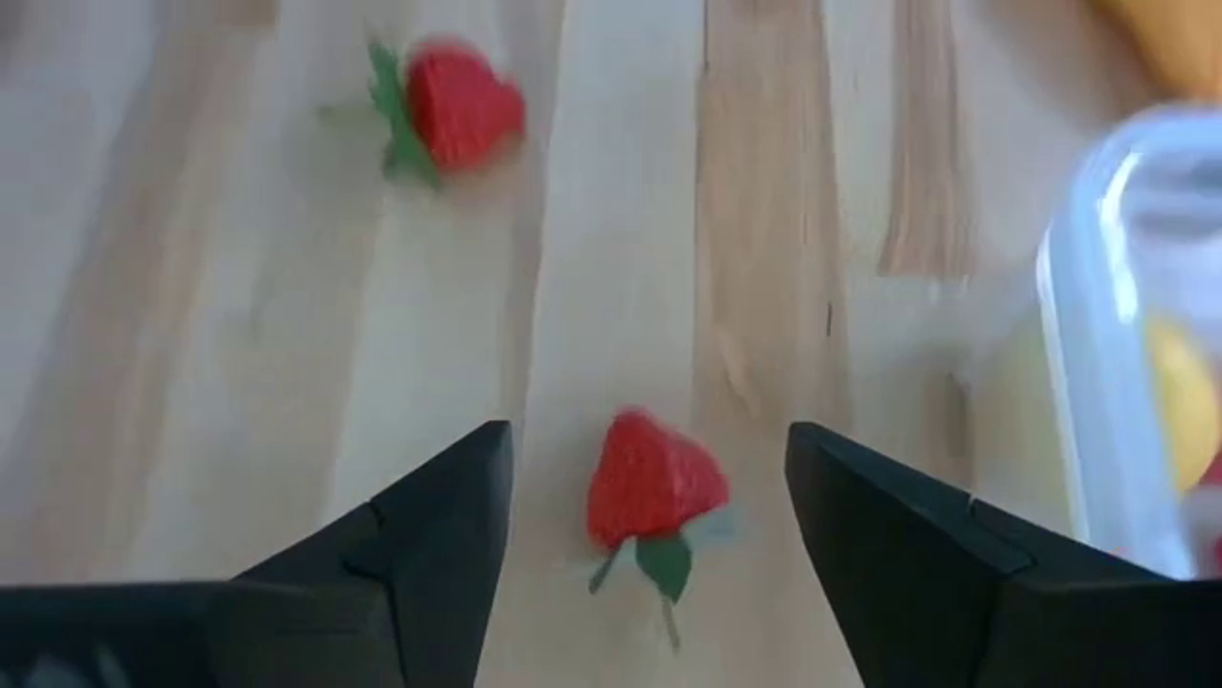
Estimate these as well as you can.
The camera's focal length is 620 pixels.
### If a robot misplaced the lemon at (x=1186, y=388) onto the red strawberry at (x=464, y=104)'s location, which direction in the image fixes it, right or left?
right

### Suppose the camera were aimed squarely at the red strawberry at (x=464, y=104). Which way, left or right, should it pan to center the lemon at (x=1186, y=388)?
right

